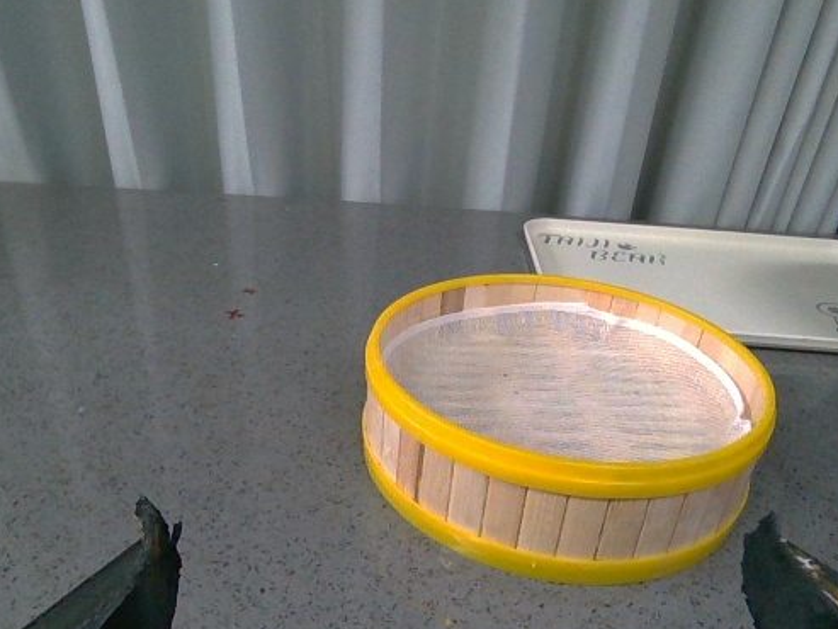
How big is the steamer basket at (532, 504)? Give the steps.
Actual span ≈ 18.3 cm
Edge pixels: (368, 390), (751, 467)
Span in pixels = √((751 - 368)² + (467 - 390)²) = 391 px
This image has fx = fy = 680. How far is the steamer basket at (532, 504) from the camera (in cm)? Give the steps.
Depth = focal length × actual span / span in pixels = 680 × 18.3 / 391 = 31.8 cm
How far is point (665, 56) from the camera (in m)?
0.71
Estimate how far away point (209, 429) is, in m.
0.41
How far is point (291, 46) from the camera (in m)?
0.76
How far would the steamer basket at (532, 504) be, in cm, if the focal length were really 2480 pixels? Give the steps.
Depth = focal length × actual span / span in pixels = 2480 × 18.3 / 391 = 116.1 cm
